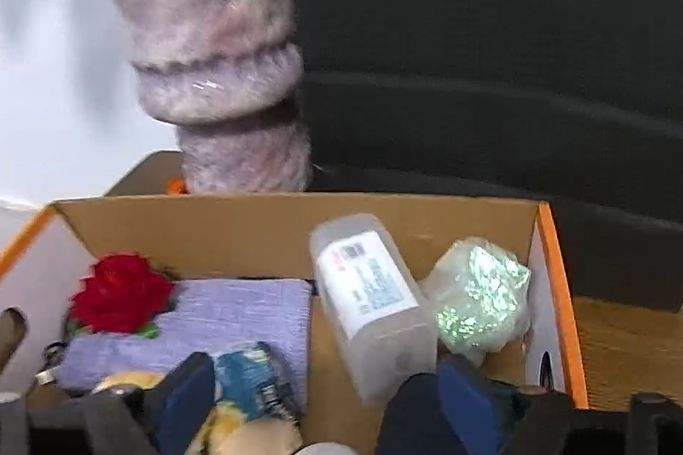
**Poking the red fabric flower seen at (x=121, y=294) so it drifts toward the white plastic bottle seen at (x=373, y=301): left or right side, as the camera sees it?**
left

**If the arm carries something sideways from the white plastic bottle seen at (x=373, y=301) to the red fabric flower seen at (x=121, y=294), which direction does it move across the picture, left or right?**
left

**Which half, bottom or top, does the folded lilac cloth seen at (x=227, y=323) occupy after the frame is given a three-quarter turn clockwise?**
bottom

